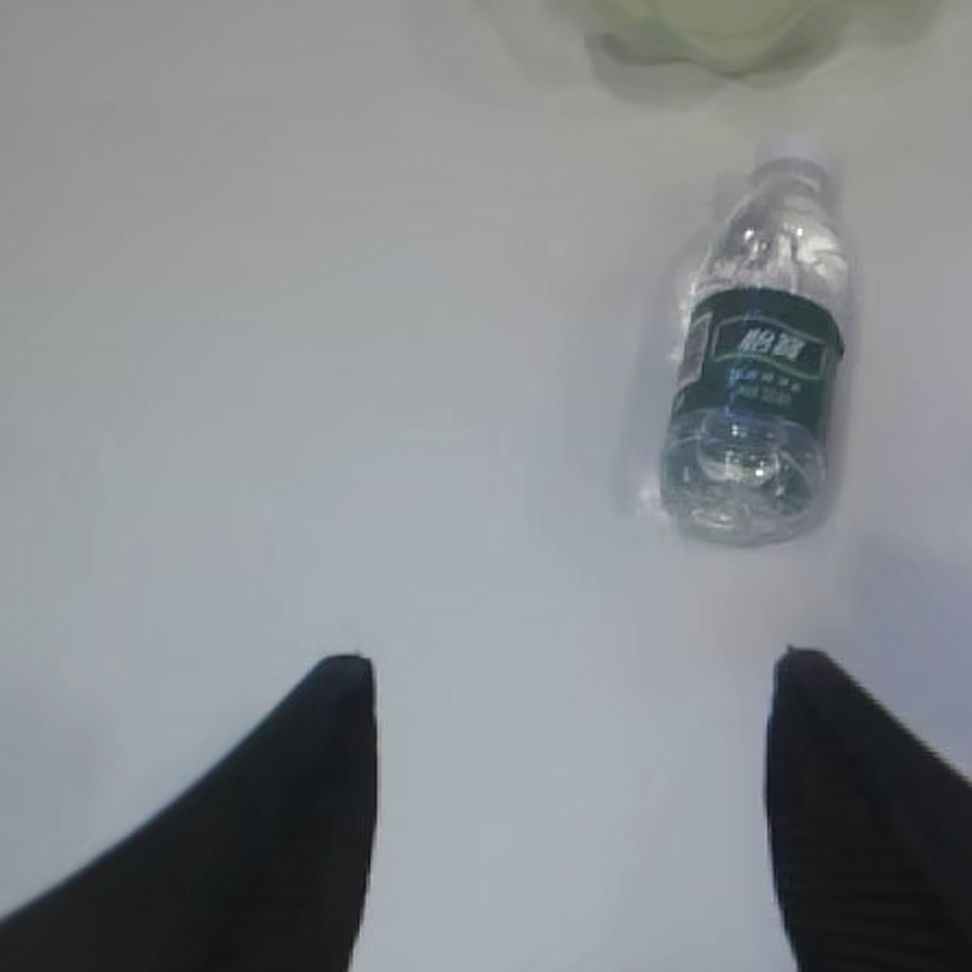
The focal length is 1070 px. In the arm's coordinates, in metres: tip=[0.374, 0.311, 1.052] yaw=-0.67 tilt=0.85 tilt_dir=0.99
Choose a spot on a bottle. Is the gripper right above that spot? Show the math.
Bottle: at (746, 467)
Going straight down, the gripper lands at: (640, 919)
Gap right in the picture: about 0.044 m
Gap up in the picture: about 0.144 m
Picture right, in the arm's axes = (cos(yaw), sin(yaw)) = (cos(-0.67), sin(-0.67)) = (0.784, -0.621)
Picture up, in the arm's axes = (-sin(yaw), cos(yaw)) = (0.621, 0.784)
Move = gap right * picture right + gap up * picture up = 0.044 * (0.784, -0.621) + 0.144 * (0.621, 0.784) = (0.124, 0.086) m
Target = tip + move = (0.374, 0.311) + (0.124, 0.086) = (0.498, 0.397) m
Distance to move = sqrt(0.124^2 + 0.086^2) = 0.151 m
Lined up (within 0.02 m)? 0.151 >= 0.02, so no
